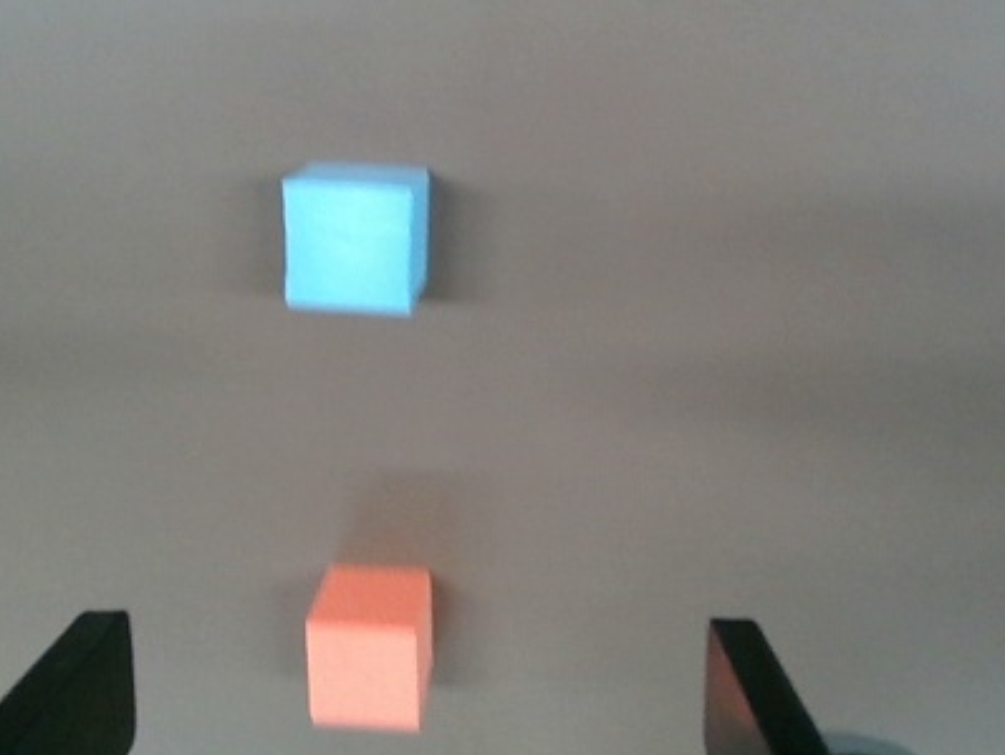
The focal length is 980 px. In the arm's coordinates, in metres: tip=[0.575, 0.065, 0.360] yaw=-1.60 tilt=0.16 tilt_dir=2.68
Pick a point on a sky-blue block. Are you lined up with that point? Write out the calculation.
Sky-blue block: at (354, 215)
Spot straight below the gripper: (512, 220)
Offset right in the picture ≈ -0.071 m
Offset up in the picture ≈ 0.014 m
Picture right, in the arm's axes = (cos(yaw), sin(yaw)) = (cos(-1.60), sin(-1.60)) = (-0.029, -1.000)
Picture up, in the arm's axes = (-sin(yaw), cos(yaw)) = (1.000, -0.029)
Move = offset right · picture right + offset up · picture up = -0.071 · (-0.029, -1.000) + 0.014 · (1.000, -0.029) = (0.016, 0.071) m
Target = tip + move = (0.575, 0.065) + (0.016, 0.071) = (0.591, 0.136) m
Length of the move = √(0.016² + 0.071²) = 0.073 m
Lined up (within 0.02 m)? 0.073 ≥ 0.02, so no
